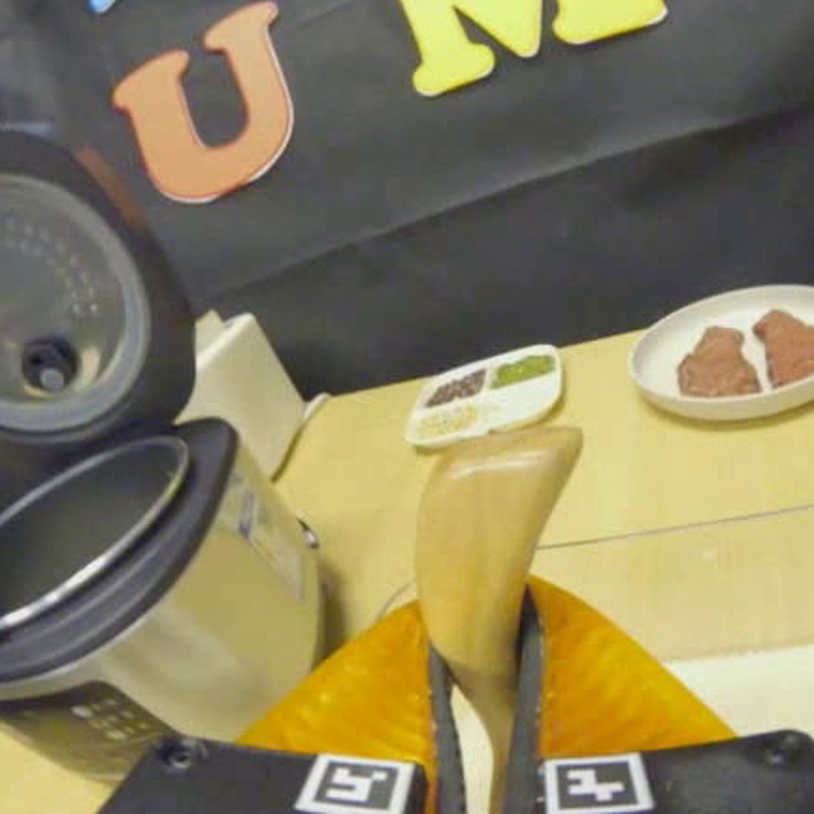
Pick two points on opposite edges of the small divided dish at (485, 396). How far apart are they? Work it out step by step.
True size ≈ 17.1 cm
Opposite edges: (409, 419), (564, 377)
Size in the image = √((564 - 409)² + (419 - 377)²) = 161 px
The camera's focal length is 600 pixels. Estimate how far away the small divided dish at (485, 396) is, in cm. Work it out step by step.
Distance = focal length × true size / size in the image = 600 × 17.1 / 161 = 63.7 cm
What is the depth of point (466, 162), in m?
0.758
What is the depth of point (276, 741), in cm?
7.5
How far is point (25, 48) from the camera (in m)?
0.733
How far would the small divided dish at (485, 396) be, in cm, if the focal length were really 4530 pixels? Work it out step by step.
Distance = focal length × true size / size in the image = 4530 × 17.1 / 161 = 481.1 cm
